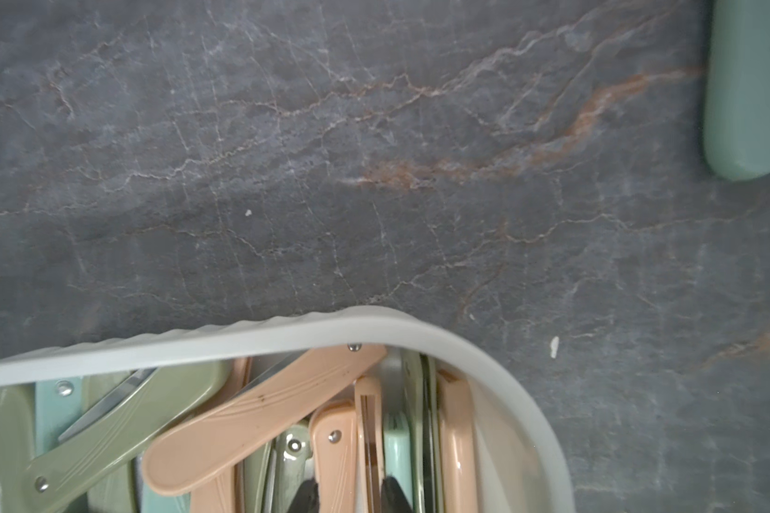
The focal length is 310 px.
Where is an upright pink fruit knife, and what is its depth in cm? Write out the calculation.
Location: (335, 463)
Edge pixels: (316, 479), (355, 477)
Size in pixels = sqrt((355 - 316)^2 + (479 - 477)^2) = 39 px
Physical size ≈ 1.6 cm
Depth = focal length * physical size / size in pixels = 310 * 1.6 / 39 = 12.7 cm
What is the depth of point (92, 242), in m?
0.148
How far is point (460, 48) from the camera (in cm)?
12.4
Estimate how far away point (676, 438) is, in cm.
13.4
